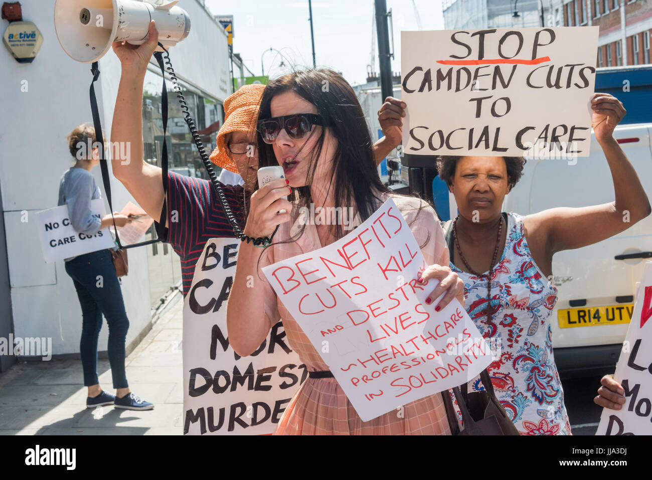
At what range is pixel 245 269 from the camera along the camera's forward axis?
1.64 m

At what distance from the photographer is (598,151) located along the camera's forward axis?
13.4 feet

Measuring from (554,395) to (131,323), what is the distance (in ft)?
16.8

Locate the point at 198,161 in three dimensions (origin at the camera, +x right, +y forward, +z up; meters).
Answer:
(-2.36, 11.46, 1.45)

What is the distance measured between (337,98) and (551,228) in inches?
40.9

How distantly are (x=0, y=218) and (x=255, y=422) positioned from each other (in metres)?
4.65

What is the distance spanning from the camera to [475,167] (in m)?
2.41

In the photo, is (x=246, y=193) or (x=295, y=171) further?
(x=246, y=193)

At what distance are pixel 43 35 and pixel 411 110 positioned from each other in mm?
4884

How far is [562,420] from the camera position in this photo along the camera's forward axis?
85.4 inches

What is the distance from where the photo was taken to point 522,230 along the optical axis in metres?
2.33

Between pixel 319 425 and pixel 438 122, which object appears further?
pixel 438 122

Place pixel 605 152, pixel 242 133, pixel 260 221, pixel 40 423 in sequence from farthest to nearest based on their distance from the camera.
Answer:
pixel 40 423 > pixel 242 133 > pixel 605 152 > pixel 260 221

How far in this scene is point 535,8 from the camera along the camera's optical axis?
36.8 metres

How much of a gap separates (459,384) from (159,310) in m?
6.78

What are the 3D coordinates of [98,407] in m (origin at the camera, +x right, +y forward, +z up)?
(-1.83, 4.99, -1.35)

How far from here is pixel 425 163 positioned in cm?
347

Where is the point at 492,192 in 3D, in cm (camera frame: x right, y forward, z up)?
(64, 239, 18)

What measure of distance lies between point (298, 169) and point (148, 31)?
66cm

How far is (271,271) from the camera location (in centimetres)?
164

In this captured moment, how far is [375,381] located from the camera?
1.66 metres

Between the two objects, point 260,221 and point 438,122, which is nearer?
point 260,221

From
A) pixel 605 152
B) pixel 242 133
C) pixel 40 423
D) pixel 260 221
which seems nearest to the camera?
pixel 260 221
